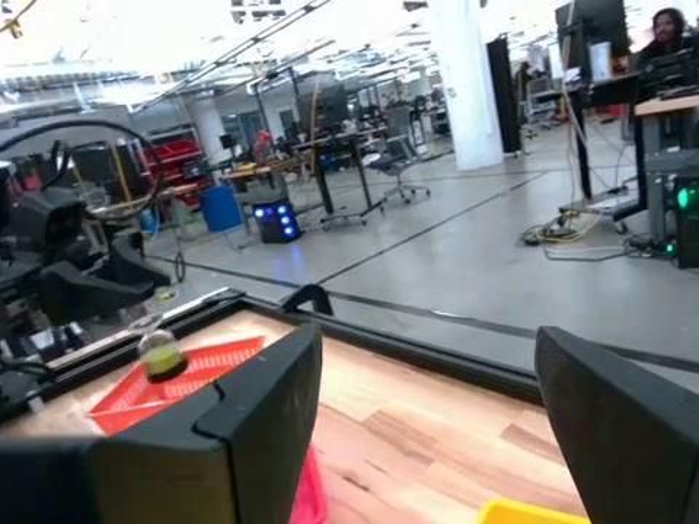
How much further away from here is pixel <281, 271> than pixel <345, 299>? 94 centimetres
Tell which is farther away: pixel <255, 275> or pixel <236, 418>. Pixel <255, 275>
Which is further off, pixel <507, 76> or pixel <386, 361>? Pixel <507, 76>
